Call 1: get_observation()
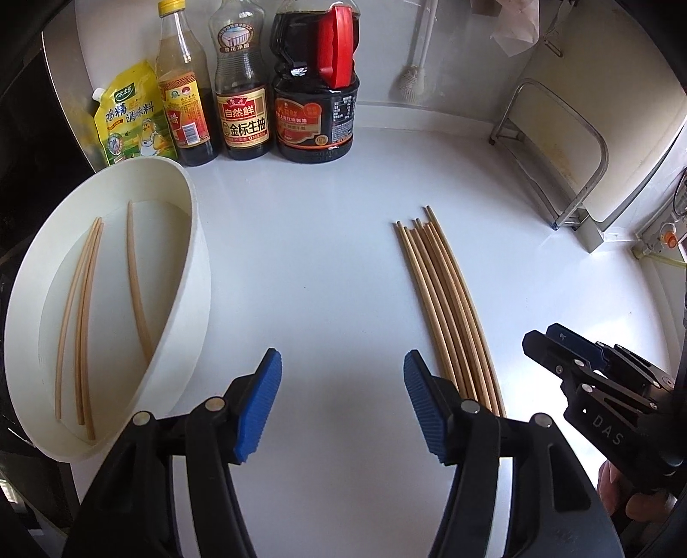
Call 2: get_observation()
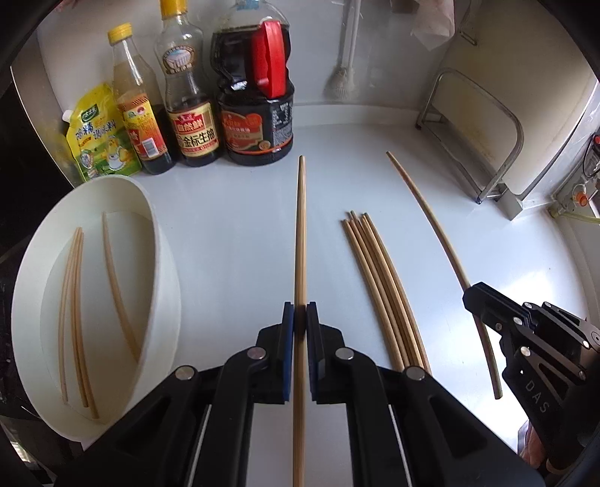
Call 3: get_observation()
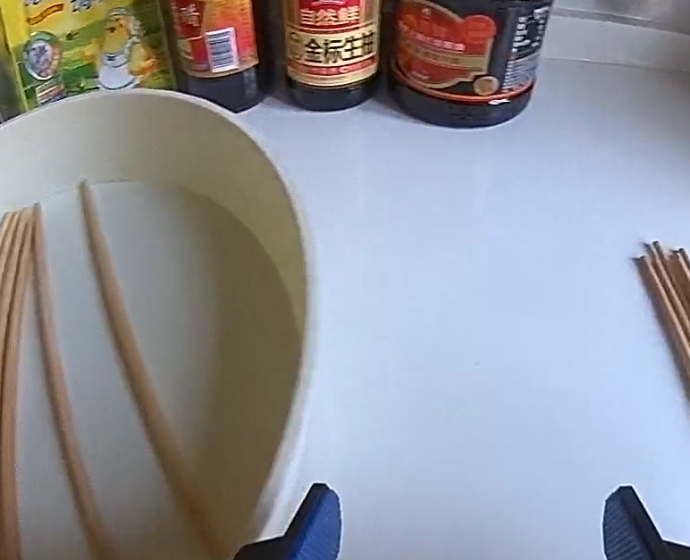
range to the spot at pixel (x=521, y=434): 225 mm.
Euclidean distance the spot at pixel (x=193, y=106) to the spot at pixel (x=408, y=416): 175 mm.
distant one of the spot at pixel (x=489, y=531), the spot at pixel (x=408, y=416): The spot at pixel (x=408, y=416).
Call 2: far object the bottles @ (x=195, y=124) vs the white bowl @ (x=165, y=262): The bottles.
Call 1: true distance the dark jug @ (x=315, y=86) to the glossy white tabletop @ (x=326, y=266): 191 mm.
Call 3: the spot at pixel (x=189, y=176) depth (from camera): 280 mm.
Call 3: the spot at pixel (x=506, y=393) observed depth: 237 mm.
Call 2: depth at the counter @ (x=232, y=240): 248 mm.
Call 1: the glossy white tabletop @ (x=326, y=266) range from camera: 235 mm.
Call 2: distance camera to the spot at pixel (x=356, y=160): 322 mm.
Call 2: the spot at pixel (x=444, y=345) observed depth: 198 mm.
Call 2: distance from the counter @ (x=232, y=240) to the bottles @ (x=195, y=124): 161 mm.
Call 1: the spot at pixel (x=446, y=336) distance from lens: 208 mm.
